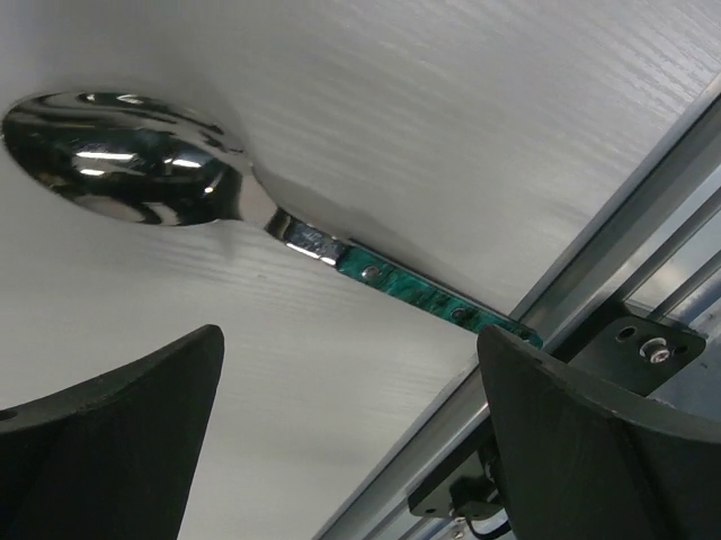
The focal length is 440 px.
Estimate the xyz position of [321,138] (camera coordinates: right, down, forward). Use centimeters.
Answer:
(-1.2, -4.3, 14.0)

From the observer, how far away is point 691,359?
231mm

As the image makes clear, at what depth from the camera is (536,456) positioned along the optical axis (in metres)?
0.102

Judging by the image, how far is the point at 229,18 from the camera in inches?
4.56

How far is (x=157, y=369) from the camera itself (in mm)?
101

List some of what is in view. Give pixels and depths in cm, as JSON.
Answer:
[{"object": "spoon", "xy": [282, 225], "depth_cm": 14.8}, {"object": "rail", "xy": [631, 214], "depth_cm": 17.8}]

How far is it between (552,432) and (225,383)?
153 mm

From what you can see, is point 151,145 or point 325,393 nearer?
point 151,145

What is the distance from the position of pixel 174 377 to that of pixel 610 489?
9.5 centimetres

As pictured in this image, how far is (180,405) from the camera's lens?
0.112 metres

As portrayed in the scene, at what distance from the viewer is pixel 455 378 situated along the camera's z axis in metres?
0.228

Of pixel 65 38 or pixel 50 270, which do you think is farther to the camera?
pixel 50 270

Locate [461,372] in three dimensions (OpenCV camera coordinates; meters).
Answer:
(0.052, 0.051, 0.226)

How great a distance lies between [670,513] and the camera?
0.201 feet

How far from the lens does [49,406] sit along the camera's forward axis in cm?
8.0

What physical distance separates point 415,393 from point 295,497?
4.74 inches

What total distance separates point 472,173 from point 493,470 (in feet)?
0.585

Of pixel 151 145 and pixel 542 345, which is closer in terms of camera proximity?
pixel 151 145
